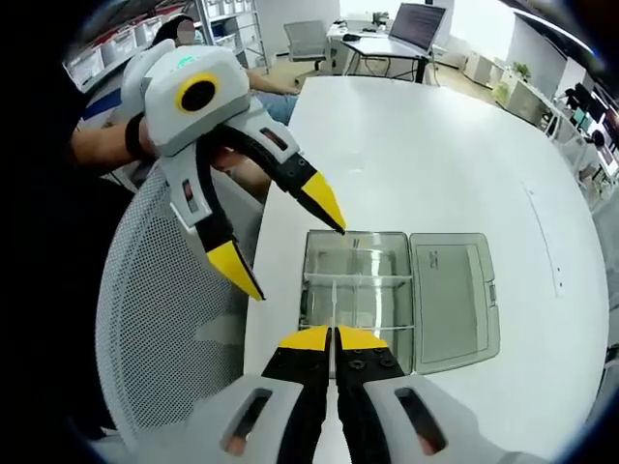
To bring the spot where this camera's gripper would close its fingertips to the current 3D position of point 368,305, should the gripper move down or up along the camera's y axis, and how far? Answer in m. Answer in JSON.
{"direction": "down", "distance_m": 0.031}

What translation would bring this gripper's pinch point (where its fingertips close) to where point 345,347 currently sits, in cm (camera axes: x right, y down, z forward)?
(-0.2, -0.4, -4.4)

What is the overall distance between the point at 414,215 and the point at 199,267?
31.2cm

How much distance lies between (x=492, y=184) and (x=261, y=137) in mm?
441

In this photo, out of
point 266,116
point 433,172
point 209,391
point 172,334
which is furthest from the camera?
point 433,172

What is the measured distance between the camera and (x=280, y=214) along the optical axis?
30.1cm

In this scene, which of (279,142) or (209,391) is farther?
(209,391)

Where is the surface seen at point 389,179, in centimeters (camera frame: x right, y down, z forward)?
(10.6, -9.4, 32.1)

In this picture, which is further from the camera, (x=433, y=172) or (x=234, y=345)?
(x=433, y=172)

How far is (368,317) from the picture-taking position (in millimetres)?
228

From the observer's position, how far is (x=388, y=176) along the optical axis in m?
0.32

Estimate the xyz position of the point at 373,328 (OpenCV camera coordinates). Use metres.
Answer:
(0.058, 0.111, 0.222)

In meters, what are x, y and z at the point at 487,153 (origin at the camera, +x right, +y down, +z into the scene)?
(0.405, -0.205, 0.358)

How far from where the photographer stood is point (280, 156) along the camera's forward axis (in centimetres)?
13.5

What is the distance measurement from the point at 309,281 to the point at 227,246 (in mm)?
109

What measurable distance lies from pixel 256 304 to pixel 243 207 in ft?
0.46

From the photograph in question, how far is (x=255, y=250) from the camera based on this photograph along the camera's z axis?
30.5cm

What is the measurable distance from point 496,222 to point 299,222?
348 mm

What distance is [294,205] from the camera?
0.31 meters

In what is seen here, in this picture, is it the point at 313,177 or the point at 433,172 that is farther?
the point at 433,172

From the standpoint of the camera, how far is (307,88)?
19.98 inches

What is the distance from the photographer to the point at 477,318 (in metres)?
0.18

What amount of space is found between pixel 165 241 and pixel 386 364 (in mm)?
245

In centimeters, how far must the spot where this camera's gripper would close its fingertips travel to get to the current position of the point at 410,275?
11.2

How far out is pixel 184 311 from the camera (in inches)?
7.73

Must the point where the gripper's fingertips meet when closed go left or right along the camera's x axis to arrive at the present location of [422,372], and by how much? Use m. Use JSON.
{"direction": "right", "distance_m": 0.088}

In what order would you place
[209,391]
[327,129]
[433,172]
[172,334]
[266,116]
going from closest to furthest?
[266,116] → [172,334] → [209,391] → [433,172] → [327,129]
